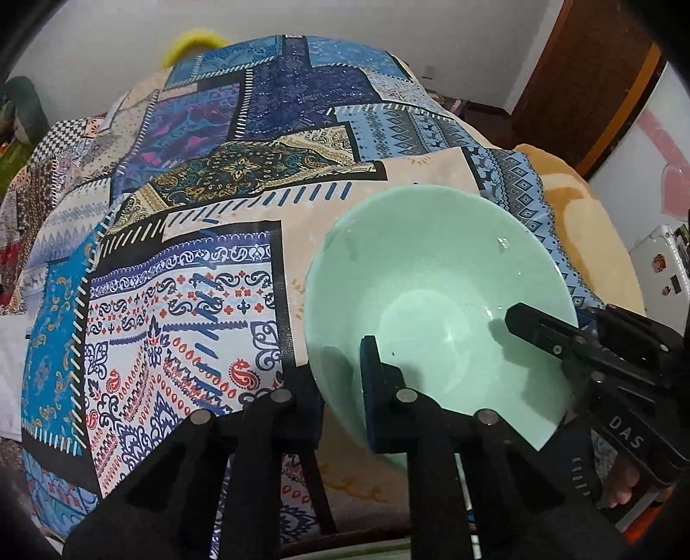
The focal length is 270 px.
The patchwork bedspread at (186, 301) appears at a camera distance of 0.132 m.
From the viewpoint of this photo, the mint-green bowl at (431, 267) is 0.153 m away.
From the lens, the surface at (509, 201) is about 0.206 m away.
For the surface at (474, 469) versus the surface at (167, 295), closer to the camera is the surface at (474, 469).
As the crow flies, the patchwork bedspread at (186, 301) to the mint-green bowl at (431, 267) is 0.146 m.
